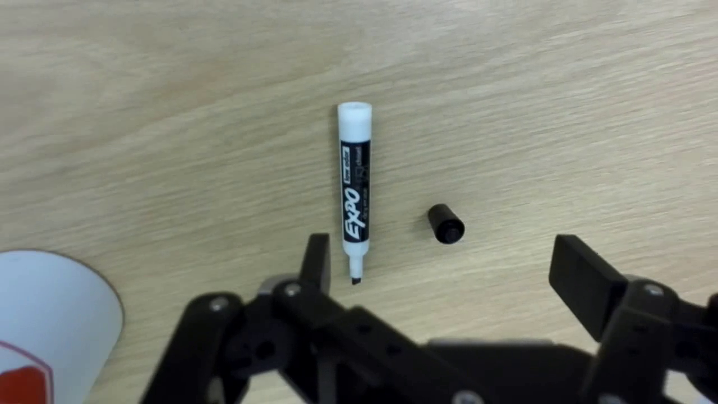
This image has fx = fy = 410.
<question>With pixel rows counted downward from the top edge, which has the larger row number, the marker near (352, 111) or the small black cap near (447, 226)?</question>
<answer>the small black cap</answer>
<question>With y measured upward from the image's bottom edge, is the y of the marker near (352, 111) less than the y of the small black cap near (447, 226)?</question>
<answer>no</answer>
